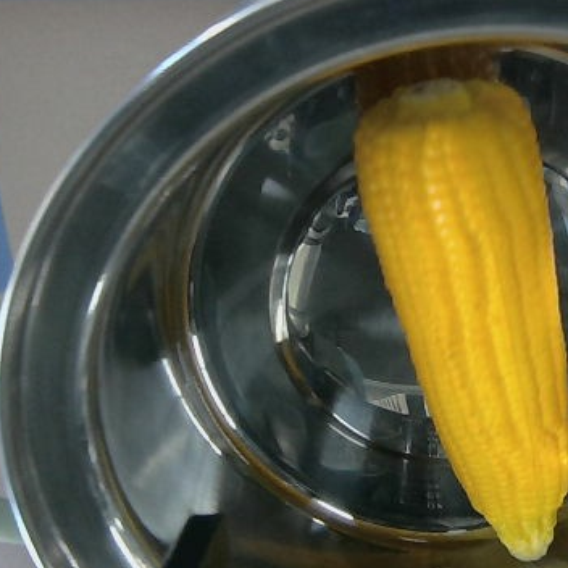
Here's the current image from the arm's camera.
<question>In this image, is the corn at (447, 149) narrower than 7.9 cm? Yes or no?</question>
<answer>yes</answer>
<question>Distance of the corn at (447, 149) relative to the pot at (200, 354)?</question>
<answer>11.3 cm</answer>
